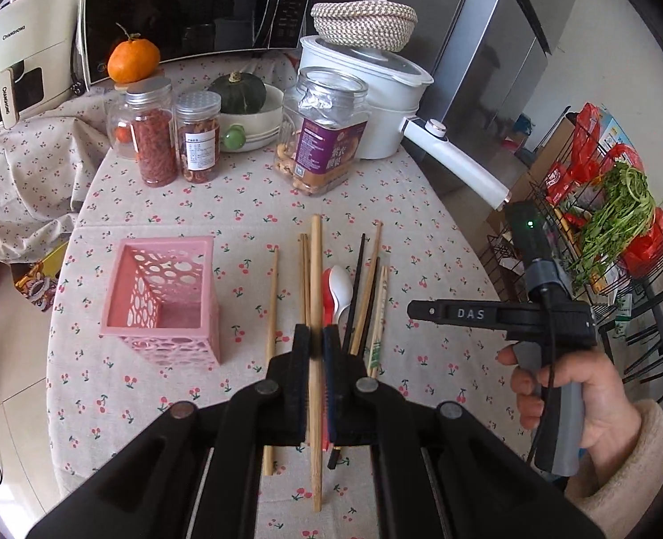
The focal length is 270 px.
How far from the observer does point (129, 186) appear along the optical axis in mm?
300

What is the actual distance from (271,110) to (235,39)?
9.51 inches

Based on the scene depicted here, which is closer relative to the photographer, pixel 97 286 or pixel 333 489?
pixel 333 489

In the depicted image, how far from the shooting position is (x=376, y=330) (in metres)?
0.283

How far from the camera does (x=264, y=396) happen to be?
74 millimetres

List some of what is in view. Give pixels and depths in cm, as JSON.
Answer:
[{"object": "pink perforated plastic holder", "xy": [162, 296], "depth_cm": 22.3}]

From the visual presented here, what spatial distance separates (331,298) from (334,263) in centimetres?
5.8

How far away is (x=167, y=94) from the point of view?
22.4cm

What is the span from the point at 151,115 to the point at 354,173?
0.320 metres

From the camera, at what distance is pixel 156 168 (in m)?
0.289

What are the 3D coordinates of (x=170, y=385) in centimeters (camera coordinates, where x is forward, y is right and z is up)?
(20.0, -14.4, -10.6)

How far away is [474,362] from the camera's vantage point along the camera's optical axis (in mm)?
290

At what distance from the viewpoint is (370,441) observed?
66mm

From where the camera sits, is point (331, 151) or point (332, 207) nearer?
point (331, 151)

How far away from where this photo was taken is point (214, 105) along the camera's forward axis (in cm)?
25.7

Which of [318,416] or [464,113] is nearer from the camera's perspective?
[318,416]

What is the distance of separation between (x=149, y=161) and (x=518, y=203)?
0.402m

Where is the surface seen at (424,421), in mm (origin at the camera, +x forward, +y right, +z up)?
(67, 28, -44)
